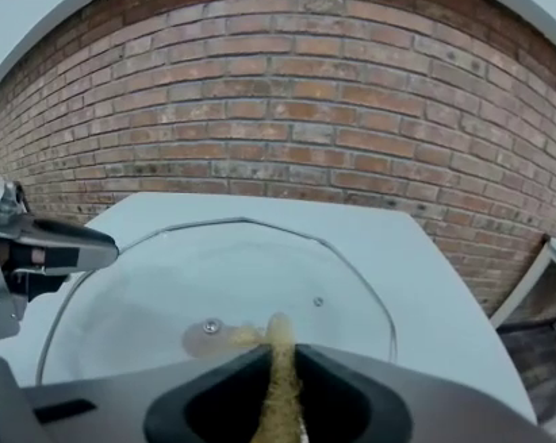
### How far away does the surface at (165, 153) sit from the point where this was shot?
62.4 cm.

### Check which of the surface at (102, 238) and the surface at (438, 269) is farther from the camera.
The surface at (438, 269).

### Which one is more in the foreground, the surface at (203, 205) or the surface at (200, 141)?
The surface at (203, 205).

### Please determine whether the surface at (180, 303) is closer to the camera than the surface at (386, 204).
Yes.

### Work out how far the surface at (102, 238) is from the surface at (386, 204).
68.1 cm.

### Give an estimate of the distance between the surface at (180, 303) and the surface at (203, 205).
30.5 cm.

